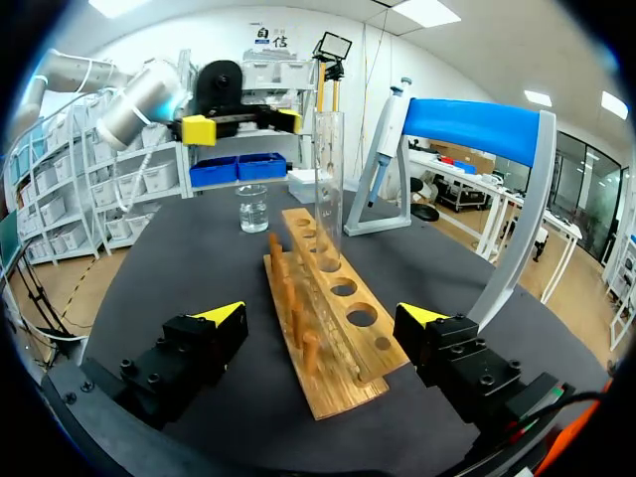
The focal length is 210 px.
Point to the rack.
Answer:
(324,317)

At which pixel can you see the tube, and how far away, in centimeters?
(330, 189), 14.2 centimeters

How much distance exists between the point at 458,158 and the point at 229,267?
3.281m

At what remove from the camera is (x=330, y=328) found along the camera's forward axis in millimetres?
200

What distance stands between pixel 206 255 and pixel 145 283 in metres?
0.126

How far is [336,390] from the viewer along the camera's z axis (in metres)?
0.139

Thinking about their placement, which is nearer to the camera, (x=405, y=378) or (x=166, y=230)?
(x=405, y=378)

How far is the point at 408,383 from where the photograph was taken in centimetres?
15.0

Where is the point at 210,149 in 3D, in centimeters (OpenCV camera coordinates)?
(-120.9, -89.1, 190.3)

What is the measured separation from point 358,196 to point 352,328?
29.9 cm

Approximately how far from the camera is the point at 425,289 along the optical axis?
0.887ft

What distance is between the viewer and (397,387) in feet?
0.486

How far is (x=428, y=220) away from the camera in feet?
5.236

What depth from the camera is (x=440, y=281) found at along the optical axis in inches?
11.19

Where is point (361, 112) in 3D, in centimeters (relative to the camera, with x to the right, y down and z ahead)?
(48.7, -149.9, 229.9)

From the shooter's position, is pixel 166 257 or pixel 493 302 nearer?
pixel 493 302

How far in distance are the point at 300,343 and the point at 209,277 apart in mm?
189

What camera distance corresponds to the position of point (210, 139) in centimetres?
13.9
